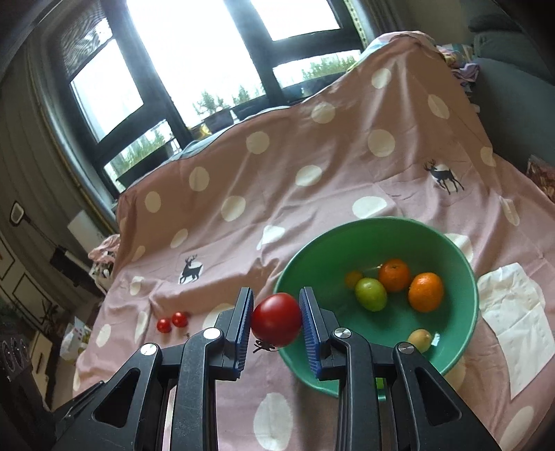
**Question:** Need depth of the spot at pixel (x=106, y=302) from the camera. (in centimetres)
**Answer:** It's about 46.8 cm away.

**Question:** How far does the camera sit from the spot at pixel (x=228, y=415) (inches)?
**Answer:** It's 7.5 in away.

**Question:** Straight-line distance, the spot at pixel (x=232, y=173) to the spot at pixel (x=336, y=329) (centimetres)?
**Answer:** Roughly 53.8 cm.

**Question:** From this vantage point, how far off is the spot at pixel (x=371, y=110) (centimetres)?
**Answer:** 42.7 cm or so.

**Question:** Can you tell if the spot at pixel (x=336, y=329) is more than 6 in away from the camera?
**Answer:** No.

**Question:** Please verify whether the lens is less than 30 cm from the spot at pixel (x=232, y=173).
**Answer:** No.

